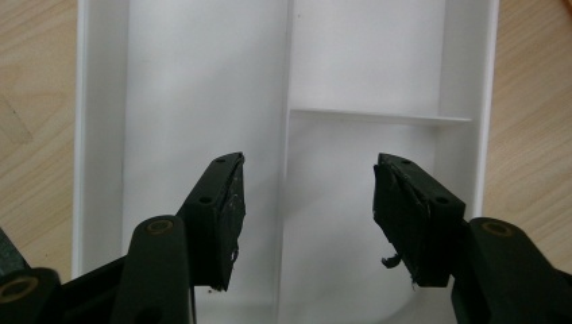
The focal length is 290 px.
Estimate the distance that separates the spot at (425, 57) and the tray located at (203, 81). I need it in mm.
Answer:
111 millimetres.
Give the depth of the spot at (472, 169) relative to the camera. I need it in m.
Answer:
0.136 metres.
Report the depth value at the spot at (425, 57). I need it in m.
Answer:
0.145 metres.
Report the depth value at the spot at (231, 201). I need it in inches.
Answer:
3.4 inches.
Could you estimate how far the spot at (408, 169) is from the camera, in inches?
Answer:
3.6 inches.
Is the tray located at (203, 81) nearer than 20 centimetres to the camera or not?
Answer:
Yes.
